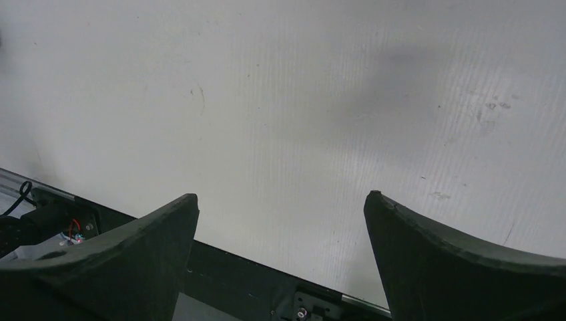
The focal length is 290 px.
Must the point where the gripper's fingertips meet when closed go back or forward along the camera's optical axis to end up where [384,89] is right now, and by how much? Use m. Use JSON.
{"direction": "forward", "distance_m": 0.120}

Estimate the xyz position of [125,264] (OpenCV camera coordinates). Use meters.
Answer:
(-0.044, 0.029, 0.080)

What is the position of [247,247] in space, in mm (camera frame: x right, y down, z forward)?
(-49, 122, 413)

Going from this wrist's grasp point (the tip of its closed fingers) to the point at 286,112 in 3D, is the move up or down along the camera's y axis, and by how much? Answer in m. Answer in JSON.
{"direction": "up", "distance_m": 0.073}

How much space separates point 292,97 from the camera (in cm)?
30.7

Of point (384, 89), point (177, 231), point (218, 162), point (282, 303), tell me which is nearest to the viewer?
point (177, 231)

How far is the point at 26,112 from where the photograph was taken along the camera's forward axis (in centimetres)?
51.3

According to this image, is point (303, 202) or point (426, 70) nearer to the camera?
point (426, 70)

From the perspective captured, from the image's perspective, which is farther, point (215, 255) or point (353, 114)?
point (215, 255)

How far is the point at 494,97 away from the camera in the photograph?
0.780ft

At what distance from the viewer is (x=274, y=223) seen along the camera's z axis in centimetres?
37.7

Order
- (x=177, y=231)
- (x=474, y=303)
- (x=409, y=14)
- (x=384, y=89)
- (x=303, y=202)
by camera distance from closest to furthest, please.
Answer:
(x=474, y=303), (x=177, y=231), (x=409, y=14), (x=384, y=89), (x=303, y=202)

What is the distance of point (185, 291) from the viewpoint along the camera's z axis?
515mm

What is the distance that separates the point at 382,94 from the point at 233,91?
0.16 meters

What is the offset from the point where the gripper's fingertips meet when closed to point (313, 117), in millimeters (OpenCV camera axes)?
(36, -66, 157)

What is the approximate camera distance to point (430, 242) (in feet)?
0.27

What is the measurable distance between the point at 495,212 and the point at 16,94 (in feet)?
2.40

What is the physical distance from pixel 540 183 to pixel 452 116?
0.09 metres

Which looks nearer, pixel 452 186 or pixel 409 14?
pixel 409 14

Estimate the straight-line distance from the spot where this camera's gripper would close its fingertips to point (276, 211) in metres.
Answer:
0.22

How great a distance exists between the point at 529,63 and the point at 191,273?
51.5cm

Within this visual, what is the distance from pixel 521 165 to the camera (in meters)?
0.25

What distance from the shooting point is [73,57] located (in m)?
0.41

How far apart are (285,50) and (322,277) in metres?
0.28

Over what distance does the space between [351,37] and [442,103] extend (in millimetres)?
102

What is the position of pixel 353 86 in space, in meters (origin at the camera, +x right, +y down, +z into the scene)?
(0.070, -0.074, 0.279)

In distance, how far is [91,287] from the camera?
6.6 centimetres
